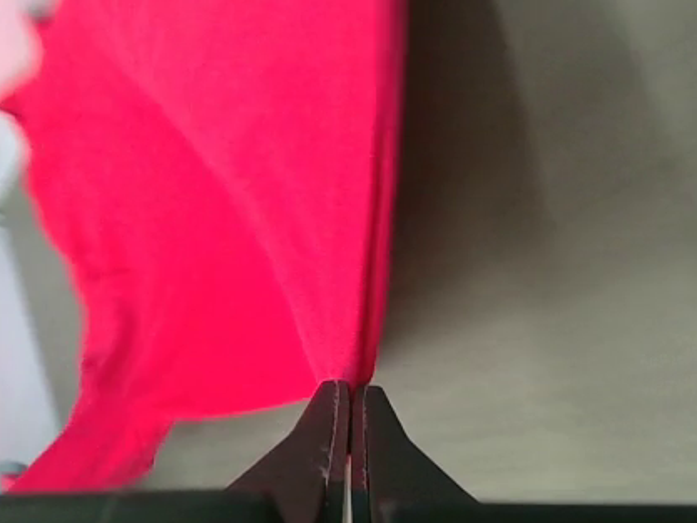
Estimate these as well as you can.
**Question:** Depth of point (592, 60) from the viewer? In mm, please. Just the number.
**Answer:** 262

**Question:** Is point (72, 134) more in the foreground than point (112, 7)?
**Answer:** No.

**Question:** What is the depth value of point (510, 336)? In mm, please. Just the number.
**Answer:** 306

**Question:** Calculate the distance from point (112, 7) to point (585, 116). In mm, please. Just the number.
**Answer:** 340

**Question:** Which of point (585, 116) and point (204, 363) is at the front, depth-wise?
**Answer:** point (585, 116)

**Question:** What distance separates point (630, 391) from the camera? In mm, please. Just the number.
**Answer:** 263

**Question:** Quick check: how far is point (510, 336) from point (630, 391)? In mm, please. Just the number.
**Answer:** 61

